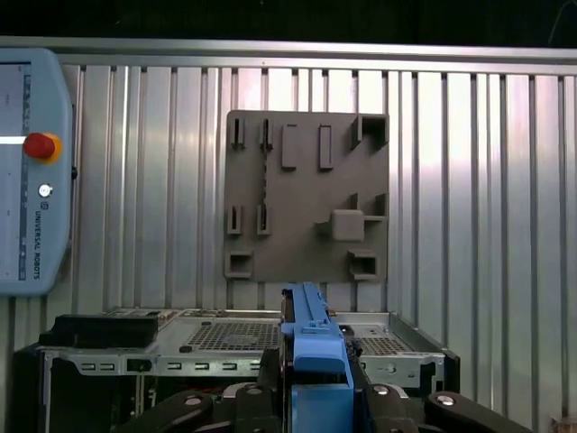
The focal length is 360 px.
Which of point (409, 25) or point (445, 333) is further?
point (409, 25)

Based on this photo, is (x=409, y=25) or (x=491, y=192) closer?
(x=491, y=192)

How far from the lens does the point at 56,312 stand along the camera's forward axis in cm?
44.7

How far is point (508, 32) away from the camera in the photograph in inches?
52.51

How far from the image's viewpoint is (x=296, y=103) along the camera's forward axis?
46.5cm

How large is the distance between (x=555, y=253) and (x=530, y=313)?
0.086 m

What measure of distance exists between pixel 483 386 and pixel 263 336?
12.52 inches

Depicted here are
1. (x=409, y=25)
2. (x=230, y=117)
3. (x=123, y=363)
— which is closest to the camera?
(x=123, y=363)

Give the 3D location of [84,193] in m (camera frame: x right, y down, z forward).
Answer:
(-0.259, -0.036, 0.453)

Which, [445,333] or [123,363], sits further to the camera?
[445,333]

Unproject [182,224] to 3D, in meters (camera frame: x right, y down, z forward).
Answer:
(-0.133, 0.003, 0.454)

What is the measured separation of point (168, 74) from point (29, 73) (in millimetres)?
157

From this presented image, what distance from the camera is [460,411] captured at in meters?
0.103

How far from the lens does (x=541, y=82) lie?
0.471 meters

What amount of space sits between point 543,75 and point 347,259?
0.363 metres

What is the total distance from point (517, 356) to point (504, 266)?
0.118 m

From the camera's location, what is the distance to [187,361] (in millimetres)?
283

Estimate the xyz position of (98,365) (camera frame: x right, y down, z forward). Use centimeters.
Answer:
(-15.0, 11.5, 28.1)

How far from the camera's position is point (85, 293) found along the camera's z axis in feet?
1.469

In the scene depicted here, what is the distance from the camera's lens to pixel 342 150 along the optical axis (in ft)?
1.485

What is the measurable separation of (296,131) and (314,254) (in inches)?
6.15

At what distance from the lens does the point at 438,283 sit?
1.510 feet

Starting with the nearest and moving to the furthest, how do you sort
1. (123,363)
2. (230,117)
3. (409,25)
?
(123,363), (230,117), (409,25)
